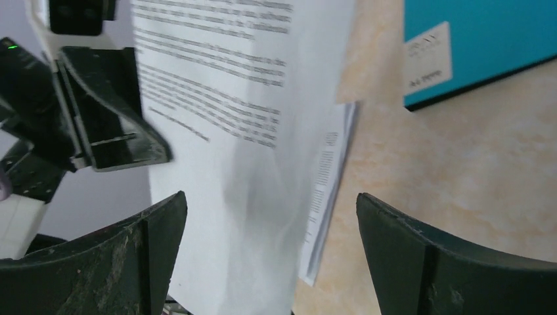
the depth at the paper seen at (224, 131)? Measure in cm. I'd estimate 15.5 cm.
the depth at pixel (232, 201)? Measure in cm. I'd estimate 16.4 cm.
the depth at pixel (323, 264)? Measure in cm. I'd estimate 43.8 cm.
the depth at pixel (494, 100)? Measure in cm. I'd estimate 28.2 cm.
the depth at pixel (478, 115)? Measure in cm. I'd estimate 29.2 cm.
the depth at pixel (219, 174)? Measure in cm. I'd estimate 16.6 cm.
